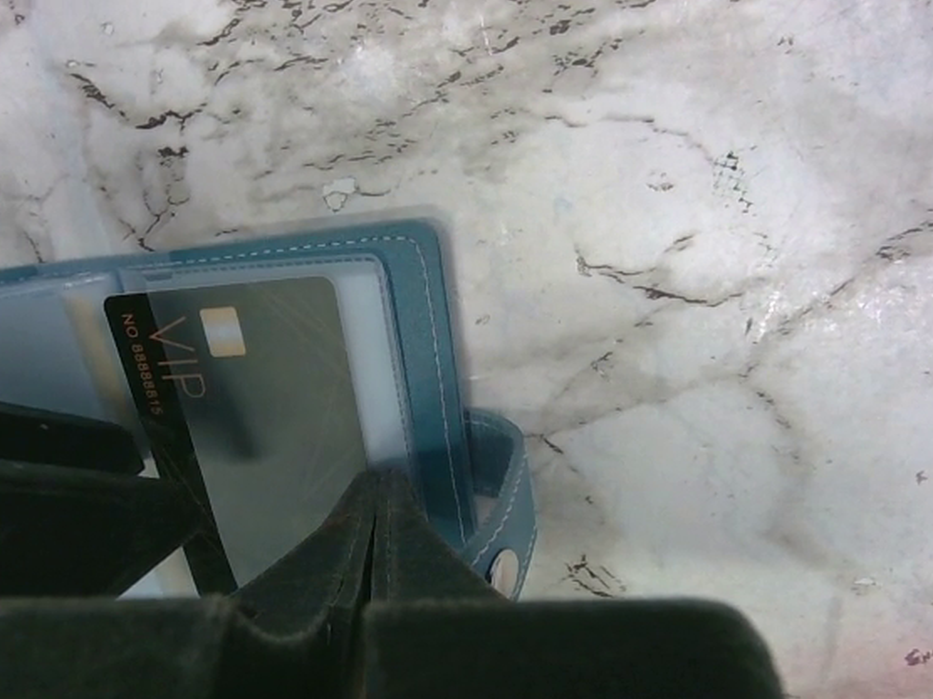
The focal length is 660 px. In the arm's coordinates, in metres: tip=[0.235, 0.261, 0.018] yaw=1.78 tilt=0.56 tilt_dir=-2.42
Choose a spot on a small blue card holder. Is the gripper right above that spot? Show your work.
Small blue card holder: at (19, 334)
Where the gripper would land: (393, 471)
Gap right in the image ≈ -0.090 m
Gap up in the image ≈ 0.030 m
Image right, in the arm's axes = (cos(yaw), sin(yaw)) = (cos(1.78), sin(1.78)) = (-0.208, 0.978)
Image up, in the arm's axes = (-sin(yaw), cos(yaw)) = (-0.978, -0.208)
Move = gap right × image right + gap up × image up = -0.090 × (-0.208, 0.978) + 0.030 × (-0.978, -0.208) = (-0.011, -0.094) m
New position = tip + move = (0.235, 0.261) + (-0.011, -0.094) = (0.224, 0.167) m
Length of the move = √((-0.011)² + (-0.094)²) = 0.095 m
Lined up (within 0.02 m)? 0.095 ≥ 0.02, so no
